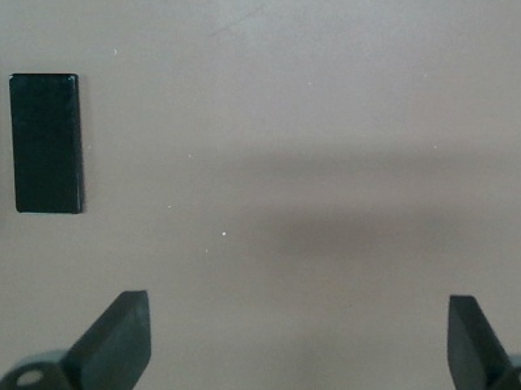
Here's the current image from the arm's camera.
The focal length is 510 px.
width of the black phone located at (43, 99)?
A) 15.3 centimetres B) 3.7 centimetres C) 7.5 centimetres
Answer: C
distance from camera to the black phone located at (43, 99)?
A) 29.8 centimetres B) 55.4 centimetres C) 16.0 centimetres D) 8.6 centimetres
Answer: B
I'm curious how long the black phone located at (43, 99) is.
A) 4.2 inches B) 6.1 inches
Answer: B
